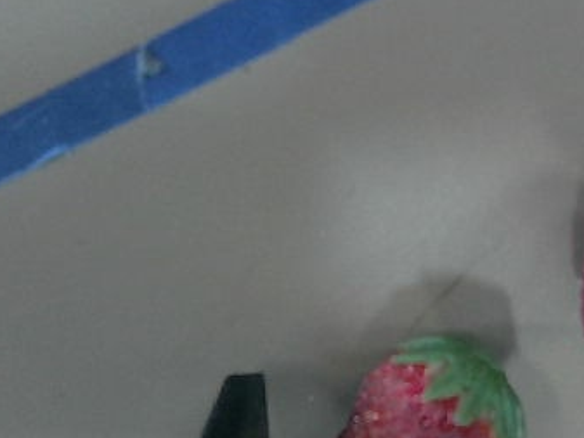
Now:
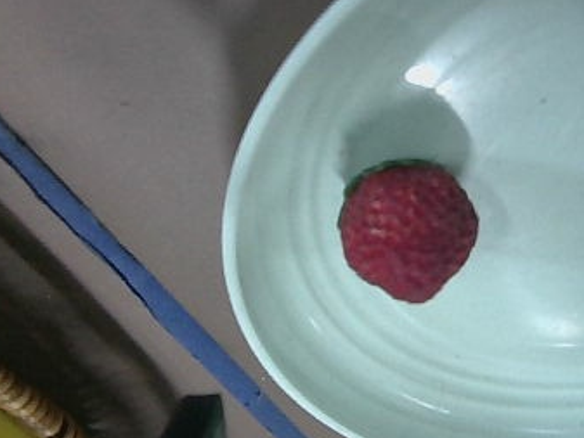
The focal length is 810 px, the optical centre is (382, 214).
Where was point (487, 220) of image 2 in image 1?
out of view
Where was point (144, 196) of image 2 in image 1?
out of view
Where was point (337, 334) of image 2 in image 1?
out of view
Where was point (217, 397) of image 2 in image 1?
on the gripper
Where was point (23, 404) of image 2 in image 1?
out of view
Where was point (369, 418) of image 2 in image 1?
out of view
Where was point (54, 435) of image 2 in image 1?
out of view
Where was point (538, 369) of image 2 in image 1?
out of view
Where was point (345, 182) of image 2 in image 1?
out of view
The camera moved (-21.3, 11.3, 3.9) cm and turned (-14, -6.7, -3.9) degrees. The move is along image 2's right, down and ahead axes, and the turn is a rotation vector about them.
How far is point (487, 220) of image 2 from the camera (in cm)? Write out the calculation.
In image 1: out of view, so can't triangulate
Estimated depth ~ 21.2 cm
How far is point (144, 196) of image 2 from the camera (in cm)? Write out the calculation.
In image 1: out of view, so can't triangulate
Estimated depth ~ 20.9 cm
